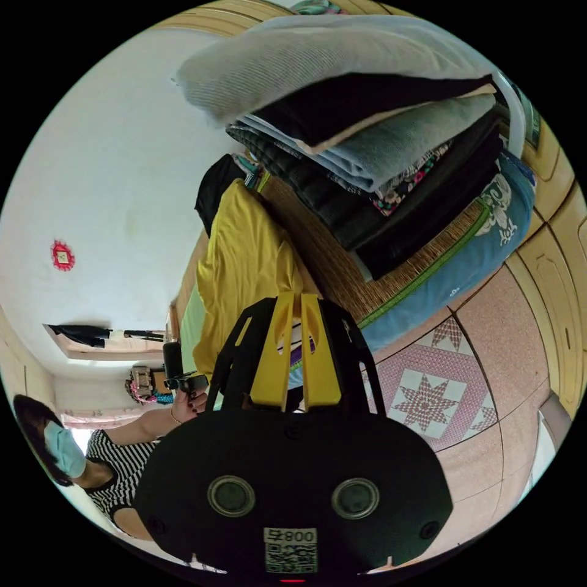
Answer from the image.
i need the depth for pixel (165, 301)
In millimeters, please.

It's about 1204 mm away.

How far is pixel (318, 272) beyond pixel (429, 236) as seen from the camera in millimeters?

It's 173 mm farther away.

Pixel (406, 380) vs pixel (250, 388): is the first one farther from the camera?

yes

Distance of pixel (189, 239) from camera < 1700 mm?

yes

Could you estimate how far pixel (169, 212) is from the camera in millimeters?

Roughly 729 mm.

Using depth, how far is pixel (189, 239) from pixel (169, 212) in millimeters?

That's roughly 224 mm.

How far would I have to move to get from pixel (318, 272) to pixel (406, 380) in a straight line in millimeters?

Approximately 696 mm.

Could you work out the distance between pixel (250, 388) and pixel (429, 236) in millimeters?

Roughly 285 mm in a straight line.

